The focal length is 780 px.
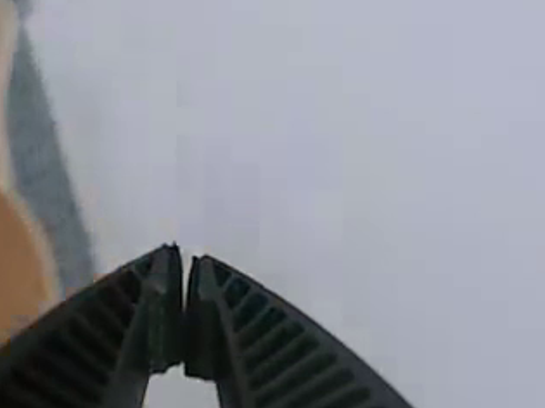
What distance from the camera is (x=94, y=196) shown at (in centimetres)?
45.5

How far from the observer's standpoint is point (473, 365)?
40.1cm

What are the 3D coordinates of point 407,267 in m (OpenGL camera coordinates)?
(0.067, -0.031, -0.404)

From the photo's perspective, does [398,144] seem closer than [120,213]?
Yes

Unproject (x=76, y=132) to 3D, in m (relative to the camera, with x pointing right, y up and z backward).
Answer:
(-0.114, 0.042, -0.452)

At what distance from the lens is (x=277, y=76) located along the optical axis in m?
0.408

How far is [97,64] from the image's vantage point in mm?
440

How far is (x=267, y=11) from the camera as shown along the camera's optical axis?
0.403 m

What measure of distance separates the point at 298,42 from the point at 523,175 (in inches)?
5.00

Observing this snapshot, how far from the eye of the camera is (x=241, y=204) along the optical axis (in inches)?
16.76

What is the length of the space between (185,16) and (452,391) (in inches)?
9.27

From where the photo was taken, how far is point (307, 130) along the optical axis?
1.343ft

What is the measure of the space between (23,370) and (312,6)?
32.6 centimetres

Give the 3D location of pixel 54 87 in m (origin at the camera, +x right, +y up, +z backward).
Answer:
(-0.128, 0.068, -0.452)

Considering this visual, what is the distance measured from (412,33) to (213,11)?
10.6 centimetres

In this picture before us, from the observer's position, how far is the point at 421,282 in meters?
0.402

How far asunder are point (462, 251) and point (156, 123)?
17.6cm

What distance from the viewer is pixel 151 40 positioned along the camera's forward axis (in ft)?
1.400

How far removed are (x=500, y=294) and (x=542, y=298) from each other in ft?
0.060
